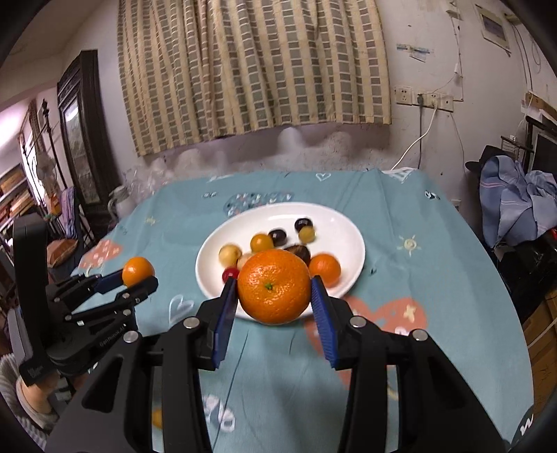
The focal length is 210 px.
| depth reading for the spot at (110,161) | 48.0 in |
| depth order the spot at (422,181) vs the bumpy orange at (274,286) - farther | the spot at (422,181) |
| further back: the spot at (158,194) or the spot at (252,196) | the spot at (158,194) |
